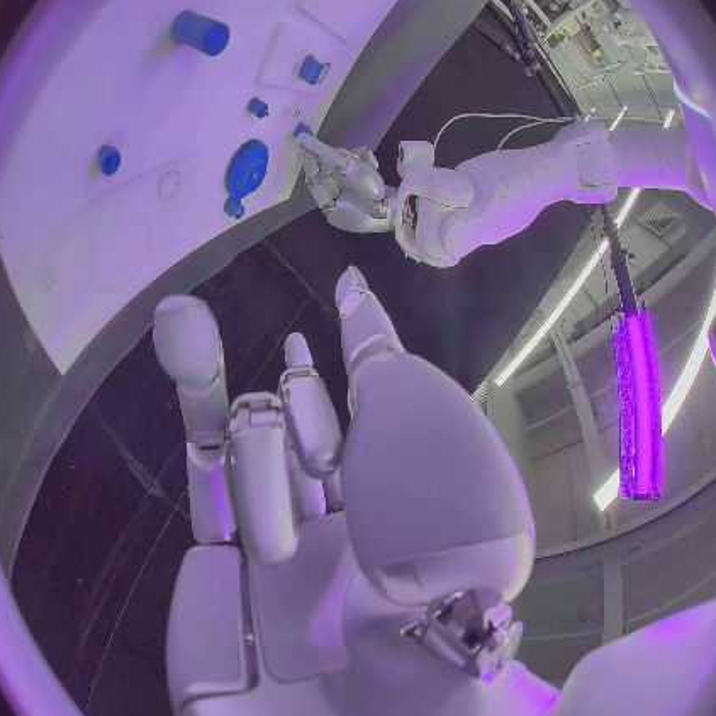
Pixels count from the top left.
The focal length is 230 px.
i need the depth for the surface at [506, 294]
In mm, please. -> 1046 millimeters
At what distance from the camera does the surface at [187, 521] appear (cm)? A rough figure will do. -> 51 centimeters
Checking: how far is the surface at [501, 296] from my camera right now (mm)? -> 1051 millimeters
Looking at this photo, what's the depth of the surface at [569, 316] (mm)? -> 2209 millimeters
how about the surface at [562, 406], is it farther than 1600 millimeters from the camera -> Yes
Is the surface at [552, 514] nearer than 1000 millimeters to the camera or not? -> No
